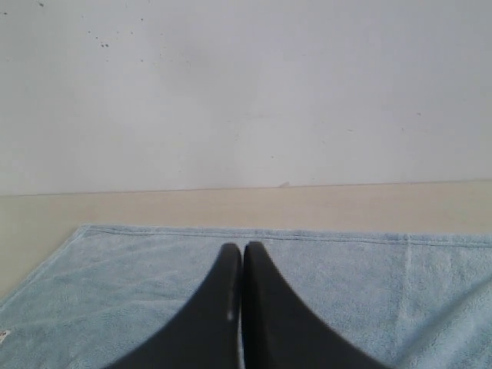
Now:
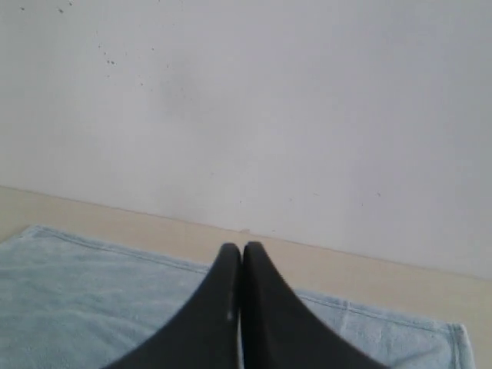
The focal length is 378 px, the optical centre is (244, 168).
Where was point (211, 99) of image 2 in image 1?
[215, 57]
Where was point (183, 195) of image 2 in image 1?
[214, 163]
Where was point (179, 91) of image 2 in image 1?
[181, 57]
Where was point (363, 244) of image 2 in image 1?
[412, 170]
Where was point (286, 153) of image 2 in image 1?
[308, 94]
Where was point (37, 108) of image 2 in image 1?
[51, 112]
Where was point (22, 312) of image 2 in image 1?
[90, 312]
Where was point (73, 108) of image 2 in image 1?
[84, 103]
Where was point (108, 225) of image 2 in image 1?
[151, 209]
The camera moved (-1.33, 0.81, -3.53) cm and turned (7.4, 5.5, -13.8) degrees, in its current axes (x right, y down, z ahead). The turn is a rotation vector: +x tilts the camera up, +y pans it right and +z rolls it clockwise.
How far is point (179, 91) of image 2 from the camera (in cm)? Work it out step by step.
Same point in image 1: (181, 57)
Lens distortion: small
With the camera's turn undone = (181, 57) rotated by (-7.4, -5.5, 13.8) degrees = (168, 91)
Parallax in x = 168 − 179 = -11 px
Pixels from centre = 168 − 244 = -76 px
Depth = (focal length × move right − pixels from centre × move ahead) ÷ parallax = (378 × (-1.33) − (-76) × (-3.53)) ÷ (-11) = (-502.74 − 268.28) ÷ (-11) = -771.02 ÷ (-11) = 70.1 cm
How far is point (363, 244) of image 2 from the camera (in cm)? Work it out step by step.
Same point in image 1: (412, 170)
Lens distortion: small
With the camera's turn undone = (412, 170) rotated by (-7.4, -5.5, 13.8) degrees = (362, 253)
Parallax in y = 253 − 244 = 9 px, too small to triangulate
Depth by eye ≈ 68.8 cm
